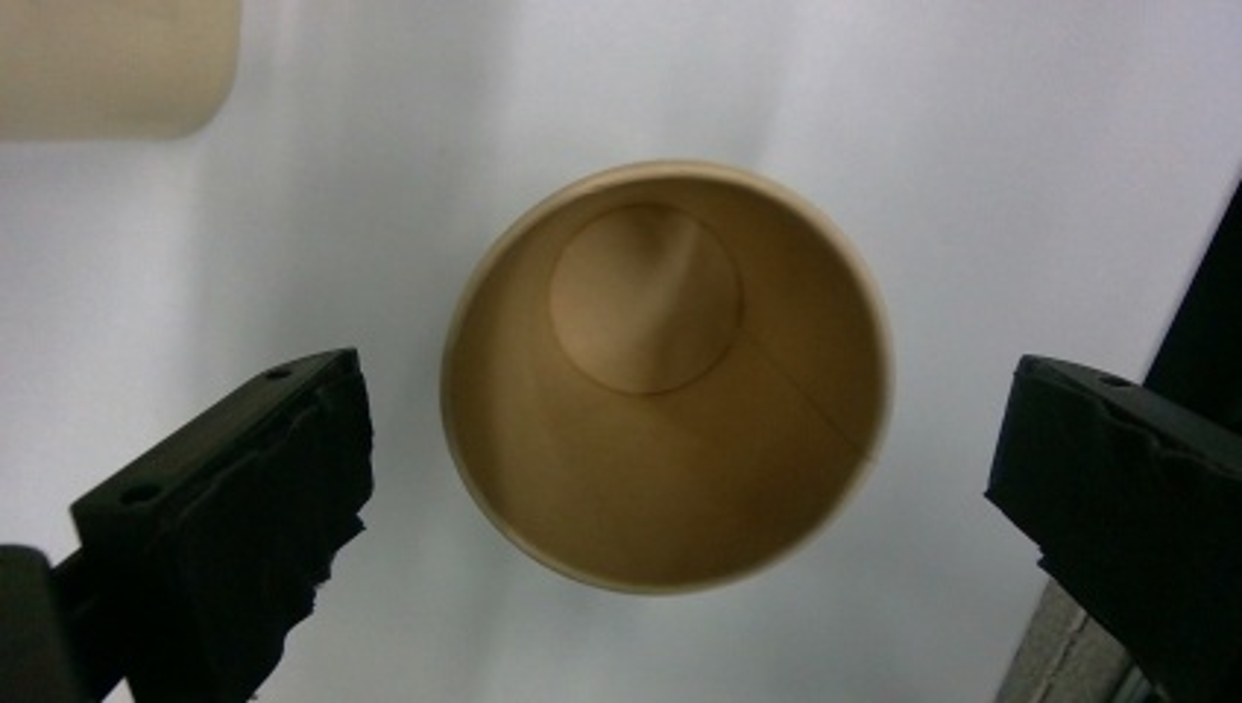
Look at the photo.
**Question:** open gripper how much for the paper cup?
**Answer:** 71 mm

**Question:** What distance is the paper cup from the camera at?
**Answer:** 183 mm

